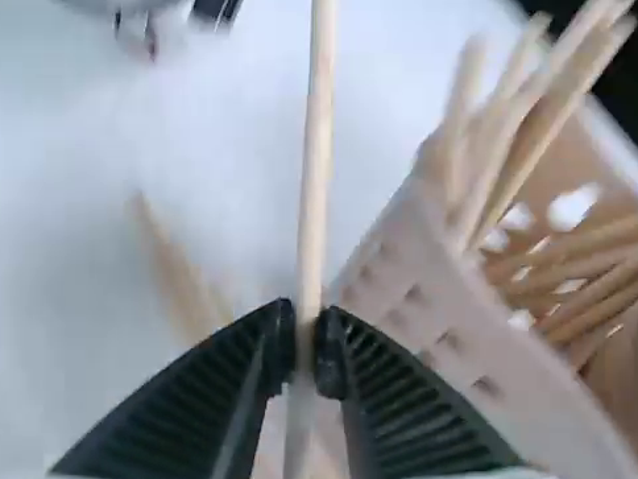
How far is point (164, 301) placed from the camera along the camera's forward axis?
298mm

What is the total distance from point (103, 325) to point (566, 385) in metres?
0.211

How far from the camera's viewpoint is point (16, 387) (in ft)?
0.852

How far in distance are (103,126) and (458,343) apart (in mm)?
244

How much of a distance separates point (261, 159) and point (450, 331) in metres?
0.212

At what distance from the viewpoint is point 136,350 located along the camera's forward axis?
283mm

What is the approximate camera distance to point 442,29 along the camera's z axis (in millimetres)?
476

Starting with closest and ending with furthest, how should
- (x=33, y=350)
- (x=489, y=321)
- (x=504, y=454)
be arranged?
(x=504, y=454) < (x=489, y=321) < (x=33, y=350)

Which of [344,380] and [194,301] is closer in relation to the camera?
[344,380]

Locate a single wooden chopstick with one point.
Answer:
[318, 103]

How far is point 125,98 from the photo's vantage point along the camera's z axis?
13.60 inches

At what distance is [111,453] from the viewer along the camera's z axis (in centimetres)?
8.7

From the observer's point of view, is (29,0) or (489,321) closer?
(489,321)

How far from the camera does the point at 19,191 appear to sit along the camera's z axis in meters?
0.299

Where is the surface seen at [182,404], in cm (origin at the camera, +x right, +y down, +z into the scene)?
(-2.2, 2.7, 9.9)

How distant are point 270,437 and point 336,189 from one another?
6.07 inches

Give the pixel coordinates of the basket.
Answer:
(450, 288)

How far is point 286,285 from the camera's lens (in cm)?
32.4

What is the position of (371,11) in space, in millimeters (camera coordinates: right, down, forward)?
(40, -176, 454)
